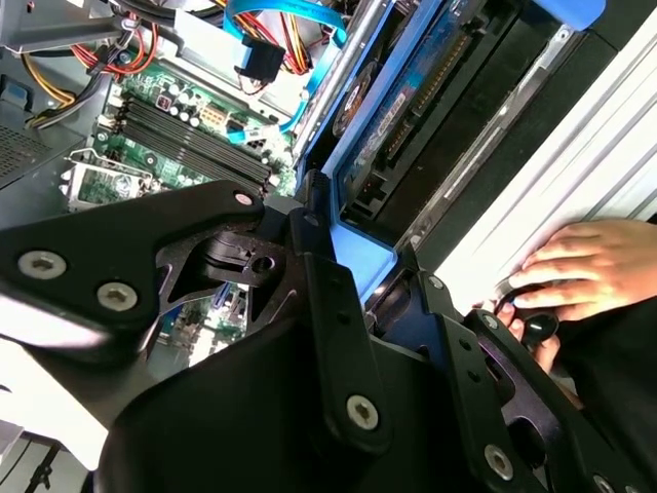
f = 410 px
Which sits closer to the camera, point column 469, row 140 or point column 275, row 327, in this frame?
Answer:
Point column 275, row 327.
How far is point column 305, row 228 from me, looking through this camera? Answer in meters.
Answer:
0.113 m.
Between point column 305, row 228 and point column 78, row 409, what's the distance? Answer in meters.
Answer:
0.068 m.
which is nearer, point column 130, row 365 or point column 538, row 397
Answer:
Point column 130, row 365.
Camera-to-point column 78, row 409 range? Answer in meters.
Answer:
0.061 m.
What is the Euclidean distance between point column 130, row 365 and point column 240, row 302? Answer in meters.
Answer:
0.380 m.
